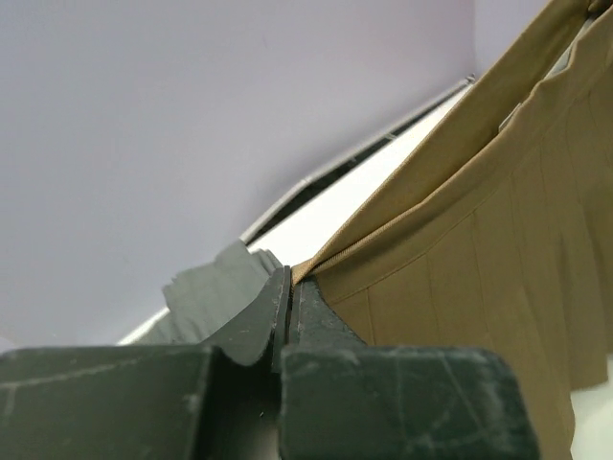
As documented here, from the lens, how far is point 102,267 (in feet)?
2.28

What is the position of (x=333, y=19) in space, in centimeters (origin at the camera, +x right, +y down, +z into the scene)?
(4.8, -42.3, 73.0)

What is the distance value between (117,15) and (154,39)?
57mm

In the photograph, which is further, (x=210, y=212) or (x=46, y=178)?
(x=210, y=212)

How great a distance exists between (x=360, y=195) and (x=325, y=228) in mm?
113

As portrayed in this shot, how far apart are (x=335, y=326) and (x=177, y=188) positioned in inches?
27.03

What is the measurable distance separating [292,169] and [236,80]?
0.24 meters

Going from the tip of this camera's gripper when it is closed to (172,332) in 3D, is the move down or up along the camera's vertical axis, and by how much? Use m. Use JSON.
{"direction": "down", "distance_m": 0.158}

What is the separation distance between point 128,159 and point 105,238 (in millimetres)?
152

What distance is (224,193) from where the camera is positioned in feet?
2.58

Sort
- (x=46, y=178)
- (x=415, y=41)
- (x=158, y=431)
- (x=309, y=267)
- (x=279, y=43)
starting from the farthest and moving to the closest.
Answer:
1. (x=415, y=41)
2. (x=279, y=43)
3. (x=46, y=178)
4. (x=309, y=267)
5. (x=158, y=431)

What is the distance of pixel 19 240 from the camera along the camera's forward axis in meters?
0.59

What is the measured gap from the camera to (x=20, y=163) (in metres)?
0.55

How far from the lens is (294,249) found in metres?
0.76

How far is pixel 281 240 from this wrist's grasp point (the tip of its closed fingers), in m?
0.65

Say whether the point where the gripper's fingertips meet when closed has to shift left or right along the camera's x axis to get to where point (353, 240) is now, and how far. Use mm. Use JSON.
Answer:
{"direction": "right", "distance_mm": 23}

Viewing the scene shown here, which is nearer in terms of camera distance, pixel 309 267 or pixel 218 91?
pixel 309 267

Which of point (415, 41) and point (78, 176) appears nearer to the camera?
point (78, 176)

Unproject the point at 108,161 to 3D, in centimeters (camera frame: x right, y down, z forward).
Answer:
(-33.3, -12.3, 61.8)

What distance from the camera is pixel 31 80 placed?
1.679ft

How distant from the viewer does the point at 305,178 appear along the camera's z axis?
90.4cm

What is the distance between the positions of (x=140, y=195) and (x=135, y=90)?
180 millimetres

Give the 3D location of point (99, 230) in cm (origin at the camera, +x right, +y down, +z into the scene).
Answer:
(-37.2, -0.9, 66.0)

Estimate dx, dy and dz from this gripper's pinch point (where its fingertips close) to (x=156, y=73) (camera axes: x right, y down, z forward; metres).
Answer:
(-0.240, -0.278, 0.450)

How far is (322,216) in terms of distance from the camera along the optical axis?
31.80 inches

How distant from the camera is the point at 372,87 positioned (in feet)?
2.86

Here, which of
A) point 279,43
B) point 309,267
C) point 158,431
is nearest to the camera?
point 158,431
